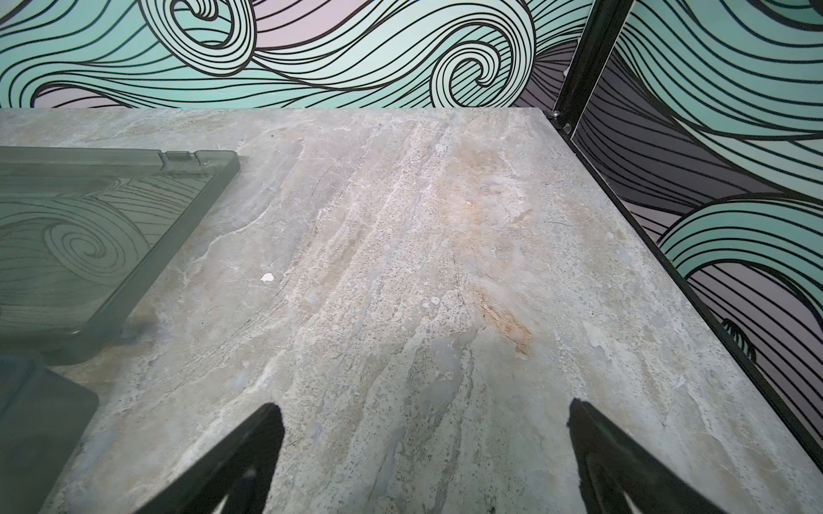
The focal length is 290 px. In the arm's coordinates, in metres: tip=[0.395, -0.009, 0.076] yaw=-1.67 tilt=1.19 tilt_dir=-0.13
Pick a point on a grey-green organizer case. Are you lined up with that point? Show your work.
Grey-green organizer case: at (101, 213)
Spot straight below the gripper: (408, 457)
Error right in the image ≈ -0.255 m
Error up in the image ≈ 0.156 m
Image right, in the arm's axes = (cos(yaw), sin(yaw)) = (cos(-1.67), sin(-1.67)) = (-0.099, -0.995)
Image up, in the arm's axes = (-sin(yaw), cos(yaw)) = (0.995, -0.099)
Move = error right × image right + error up × image up = -0.255 × (-0.099, -0.995) + 0.156 × (0.995, -0.099) = (0.180, 0.238) m
New position = tip + move = (0.395, -0.009) + (0.180, 0.238) = (0.575, 0.229) m
Distance to move = √(0.180² + 0.238²) = 0.298 m
Lined up (within 0.02 m)? 0.298 ≥ 0.02, so no
